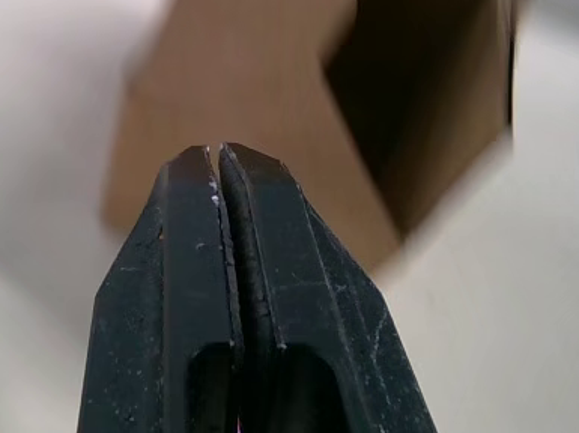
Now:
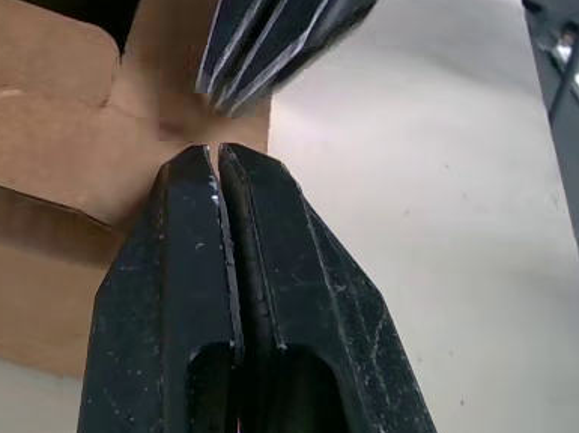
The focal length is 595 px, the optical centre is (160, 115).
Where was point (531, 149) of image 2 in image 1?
out of view
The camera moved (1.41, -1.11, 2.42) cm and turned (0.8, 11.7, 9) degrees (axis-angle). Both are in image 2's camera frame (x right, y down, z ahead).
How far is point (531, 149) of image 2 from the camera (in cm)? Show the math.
Match in image 1: out of view, so can't triangulate
Depth by eye ~ 23.9 cm
